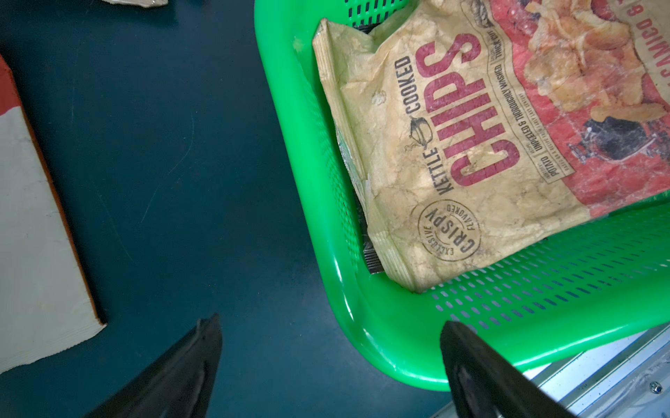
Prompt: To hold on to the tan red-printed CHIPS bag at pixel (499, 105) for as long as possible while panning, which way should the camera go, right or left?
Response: Right.

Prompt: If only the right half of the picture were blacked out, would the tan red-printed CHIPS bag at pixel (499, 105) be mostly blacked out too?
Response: Yes.

